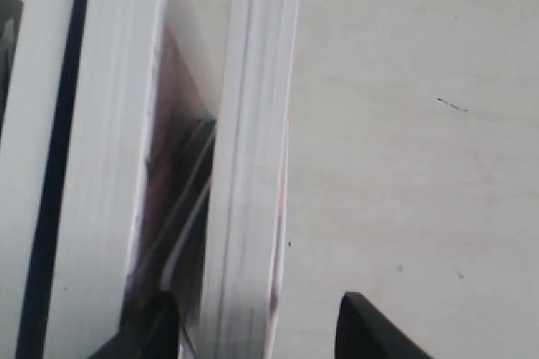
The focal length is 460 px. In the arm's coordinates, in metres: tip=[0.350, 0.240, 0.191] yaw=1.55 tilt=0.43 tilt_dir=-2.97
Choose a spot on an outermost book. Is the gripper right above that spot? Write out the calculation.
Outermost book: pixel (246, 186)
Where the gripper would land: (259, 325)
Error right in the picture ≈ -0.004 m
Error up in the picture ≈ 0.035 m
Picture right, in the arm's axes = (cos(yaw), sin(yaw)) = (cos(1.55), sin(1.55)) = (0.021, 1.000)
Picture up, in the arm's axes = (-sin(yaw), cos(yaw)) = (-1.000, 0.021)
Move = error right × picture right + error up × picture up = -0.004 × (0.021, 1.000) + 0.035 × (-1.000, 0.021) = (-0.035, -0.003) m
Goal = tip + move = (0.350, 0.240) + (-0.035, -0.003) = (0.315, 0.237) m
Length of the move = √((-0.035)² + (-0.003)²) = 0.035 m
Lined up (within 0.02 m)? 0.035 ≥ 0.02, so no
